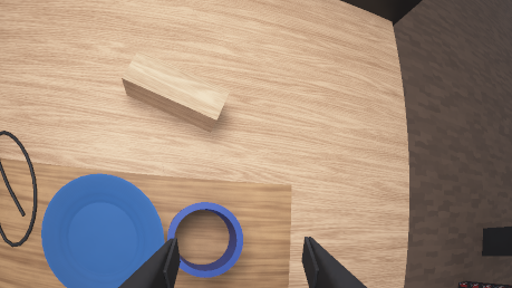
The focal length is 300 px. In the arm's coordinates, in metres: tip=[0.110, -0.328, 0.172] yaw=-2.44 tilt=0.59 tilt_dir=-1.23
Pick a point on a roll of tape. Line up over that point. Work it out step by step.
Roll of tape: at (230, 250)
Going straight down, the gripper lands at: (197, 229)
Error right in the image ≈ 0.040 m
Error up in the image ≈ -0.026 m
Image right, in the arm's axes = (cos(yaw), sin(yaw)) = (cos(-2.44), sin(-2.44)) = (-0.764, -0.645)
Image up, in the arm's axes = (-sin(yaw), cos(yaw)) = (0.645, -0.764)
Move = error right · image right + error up · image up = 0.040 · (-0.764, -0.645) + (-0.026) · (0.645, -0.764) = (-0.047, -0.006) m
Goal = tip + move = (0.110, -0.328) + (-0.047, -0.006) = (0.063, -0.334) m
Length of the move = √((-0.047)² + (-0.006)²) = 0.047 m
Lined up to begin with (within 0.02 m)? 0.047 ≥ 0.02, so no
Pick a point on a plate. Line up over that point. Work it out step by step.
Plate: at (99, 233)
Going straight down, the gripper lands at: (197, 229)
Error right in the image ≈ -0.133 m
Error up in the image ≈ -0.010 m
Image right, in the arm's axes = (cos(yaw), sin(yaw)) = (cos(-2.44), sin(-2.44)) = (-0.764, -0.645)
Image up, in the arm's axes = (-sin(yaw), cos(yaw)) = (0.645, -0.764)
Move = error right · image right + error up · image up = -0.133 · (-0.764, -0.645) + (-0.010) · (0.645, -0.764) = (0.095, 0.093) m
Goal = tip + move = (0.110, -0.328) + (0.095, 0.093) = (0.205, -0.235) m
Length of the move = √(0.095² + 0.093²) = 0.133 m
Lined up to begin with (within 0.02 m)? 0.133 ≥ 0.02, so no
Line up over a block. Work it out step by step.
Block: at (174, 90)
Going straight down, the gripper lands at: (197, 229)
Error right in the image ≈ -0.038 m
Error up in the image ≈ 0.173 m
Image right, in the arm's axes = (cos(yaw), sin(yaw)) = (cos(-2.44), sin(-2.44)) = (-0.764, -0.645)
Image up, in the arm's axes = (-sin(yaw), cos(yaw)) = (0.645, -0.764)
Move = error right · image right + error up · image up = -0.038 · (-0.764, -0.645) + 0.173 · (0.645, -0.764) = (0.141, -0.108) m
Goal = tip + move = (0.110, -0.328) + (0.141, -0.108) = (0.251, -0.436) m
Length of the move = √(0.141² + (-0.108)²) = 0.178 m
Lined up to begin with (within 0.02 m)? 0.178 ≥ 0.02, so no
